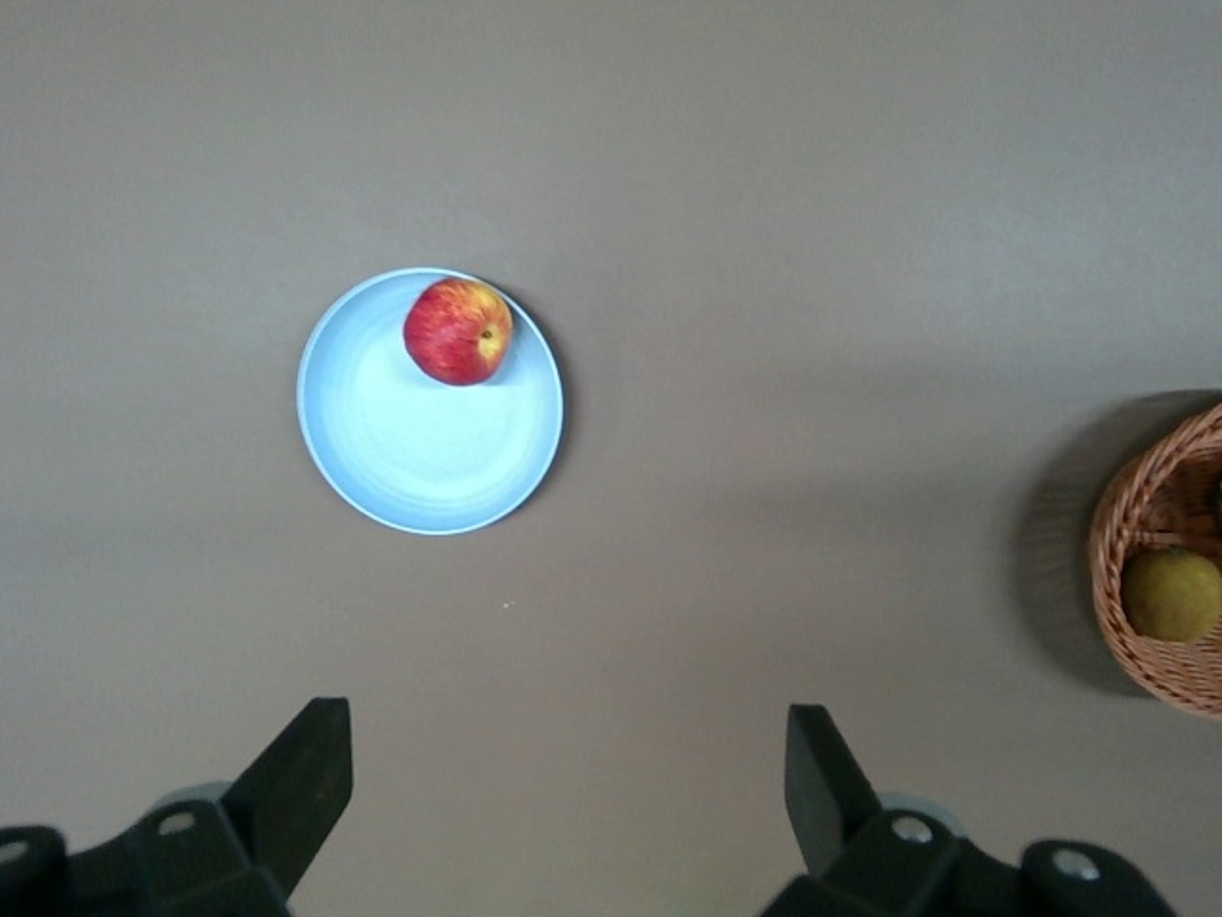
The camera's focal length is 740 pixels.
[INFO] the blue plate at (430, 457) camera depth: 57.8 cm.
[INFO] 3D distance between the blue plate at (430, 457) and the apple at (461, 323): 12.9 cm.
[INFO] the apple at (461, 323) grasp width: 6.9 cm.
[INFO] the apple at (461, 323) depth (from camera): 49.4 cm.
